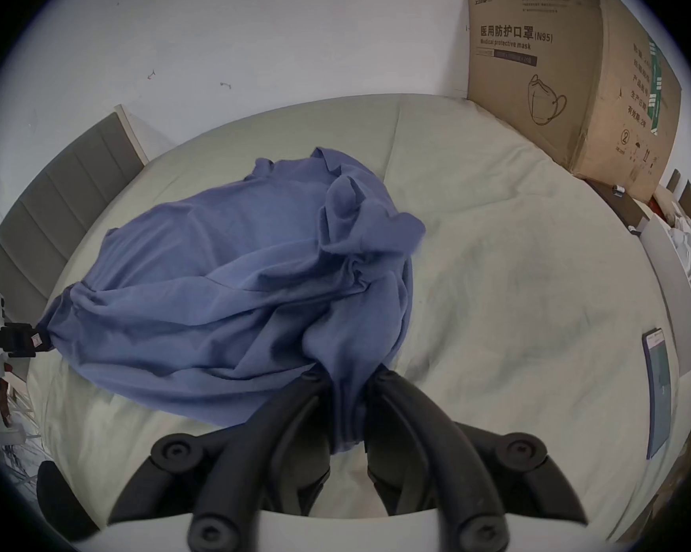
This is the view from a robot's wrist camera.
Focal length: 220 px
Input: What distance separates the spot at pixel 469,279 from the camera?
Output: 6.6in
Input: Can you tell how far the spot at pixel 506,160 is from the camera?
Output: 10.9in
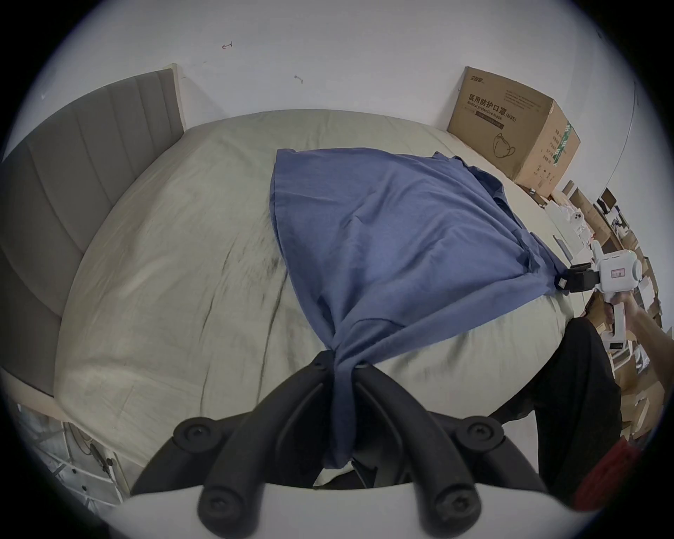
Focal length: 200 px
Input: What distance separates the spot at pixel 334,98 from the camera?
Output: 29.3in
Input: Can you tell how far the spot at pixel 484,154 is from the camera?
Output: 29.2in
